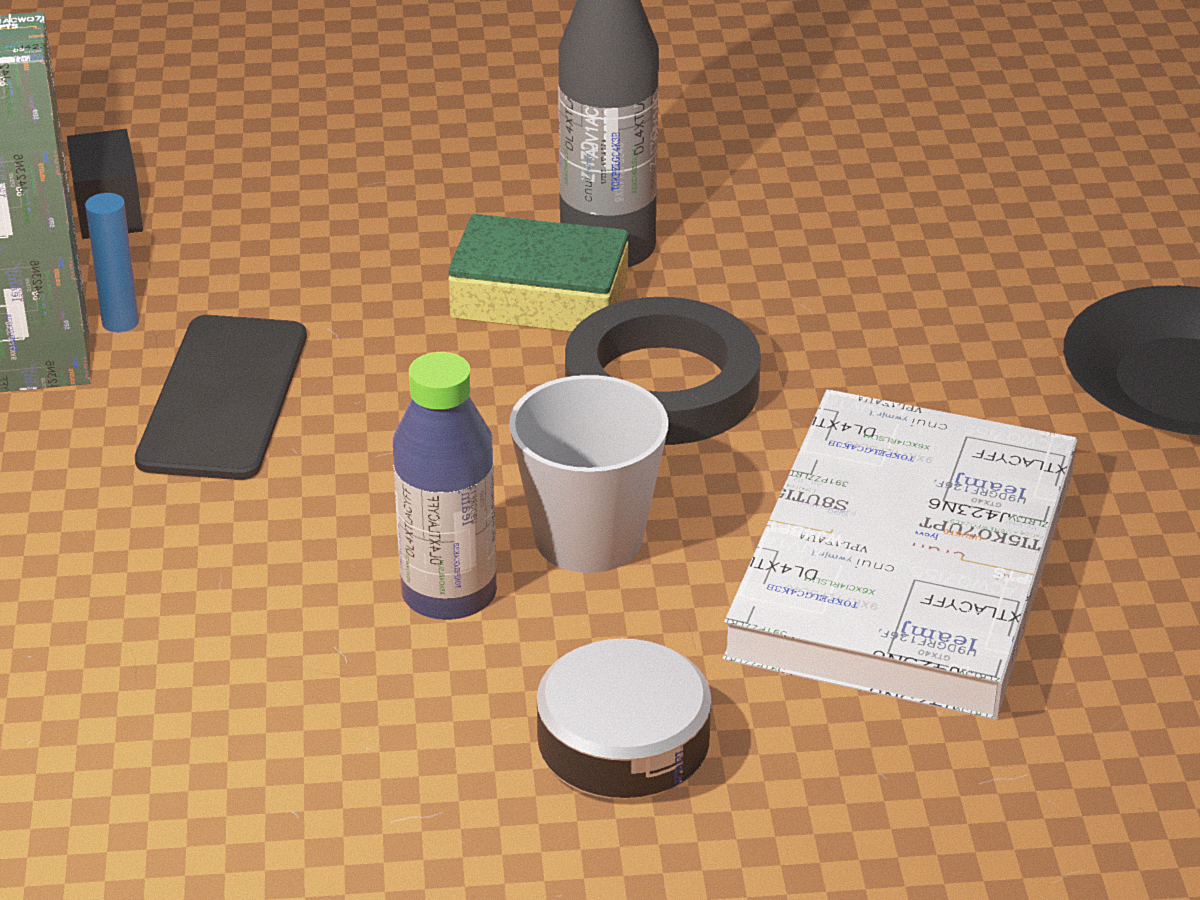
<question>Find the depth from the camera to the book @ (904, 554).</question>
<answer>It's roughly 4.6 feet from the lens.</answer>
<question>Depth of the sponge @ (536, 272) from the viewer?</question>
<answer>5.2 feet.</answer>
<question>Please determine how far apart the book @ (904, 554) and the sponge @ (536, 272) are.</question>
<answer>Around 1.0 feet.</answer>
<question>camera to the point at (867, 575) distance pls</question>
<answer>Roughly 4.6 feet.</answer>
